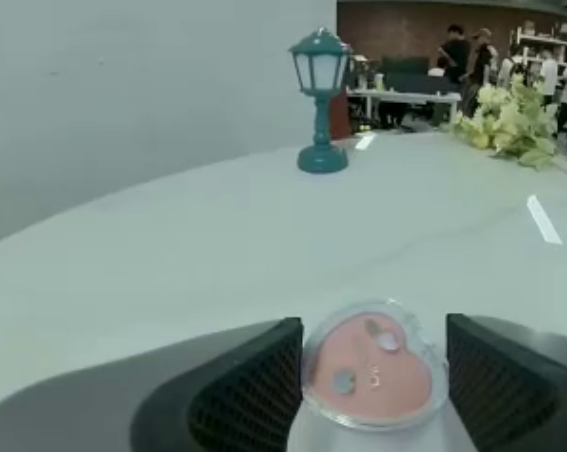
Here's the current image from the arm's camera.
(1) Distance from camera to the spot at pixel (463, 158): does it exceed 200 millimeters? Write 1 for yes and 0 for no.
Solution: 1
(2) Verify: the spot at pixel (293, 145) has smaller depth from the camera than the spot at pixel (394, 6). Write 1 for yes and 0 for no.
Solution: 1
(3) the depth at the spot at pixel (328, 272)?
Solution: roughly 231 millimeters
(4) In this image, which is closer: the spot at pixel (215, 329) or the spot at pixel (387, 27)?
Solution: the spot at pixel (215, 329)
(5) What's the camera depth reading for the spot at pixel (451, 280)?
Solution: roughly 197 millimeters
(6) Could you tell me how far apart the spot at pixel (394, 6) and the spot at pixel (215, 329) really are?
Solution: roughly 5264 millimeters
